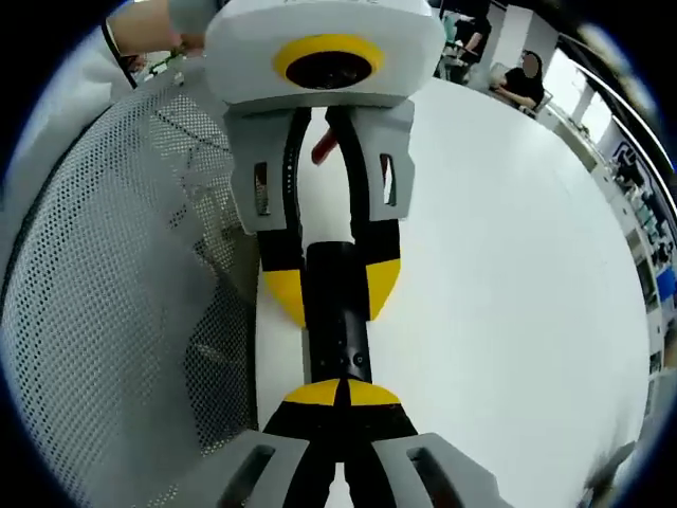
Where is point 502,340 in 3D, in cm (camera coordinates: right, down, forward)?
(14.5, 6.2, 15.3)

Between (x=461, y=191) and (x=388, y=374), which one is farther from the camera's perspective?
(x=461, y=191)

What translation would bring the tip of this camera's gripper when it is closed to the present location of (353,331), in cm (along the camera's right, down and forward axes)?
(-0.2, -1.4, 1.8)

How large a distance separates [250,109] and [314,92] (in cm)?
3.1

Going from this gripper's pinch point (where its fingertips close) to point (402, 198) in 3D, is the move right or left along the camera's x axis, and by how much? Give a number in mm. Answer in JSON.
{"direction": "right", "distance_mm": 22}

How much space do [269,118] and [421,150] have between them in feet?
0.792

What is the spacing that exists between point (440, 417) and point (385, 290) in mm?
108

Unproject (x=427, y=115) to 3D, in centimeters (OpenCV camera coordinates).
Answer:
(16.1, -28.1, 31.3)

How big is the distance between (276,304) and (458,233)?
181 millimetres

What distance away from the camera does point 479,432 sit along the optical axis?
0.389 feet

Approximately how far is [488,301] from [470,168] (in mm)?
192

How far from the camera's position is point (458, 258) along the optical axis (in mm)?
186

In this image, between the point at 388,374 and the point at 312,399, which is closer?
the point at 312,399

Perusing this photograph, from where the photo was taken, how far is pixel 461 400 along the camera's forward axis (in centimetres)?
13.3

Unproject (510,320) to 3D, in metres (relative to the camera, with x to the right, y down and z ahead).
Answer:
(0.159, 0.047, 0.161)

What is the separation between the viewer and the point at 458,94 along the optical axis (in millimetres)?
422

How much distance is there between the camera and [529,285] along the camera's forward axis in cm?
17.6

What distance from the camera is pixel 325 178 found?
22.2 centimetres

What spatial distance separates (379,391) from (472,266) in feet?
0.497

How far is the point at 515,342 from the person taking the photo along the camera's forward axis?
0.151 metres

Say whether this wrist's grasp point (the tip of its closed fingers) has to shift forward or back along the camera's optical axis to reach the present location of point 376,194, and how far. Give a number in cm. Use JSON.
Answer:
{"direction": "back", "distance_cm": 1.9}

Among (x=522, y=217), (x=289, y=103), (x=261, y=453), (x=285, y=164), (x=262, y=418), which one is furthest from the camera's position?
(x=522, y=217)

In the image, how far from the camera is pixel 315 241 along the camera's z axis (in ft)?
0.618

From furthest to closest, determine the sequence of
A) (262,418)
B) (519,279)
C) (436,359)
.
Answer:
1. (519,279)
2. (436,359)
3. (262,418)

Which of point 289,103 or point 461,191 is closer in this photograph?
point 289,103

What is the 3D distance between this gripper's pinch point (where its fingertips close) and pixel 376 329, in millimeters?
36

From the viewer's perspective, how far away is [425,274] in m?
0.178
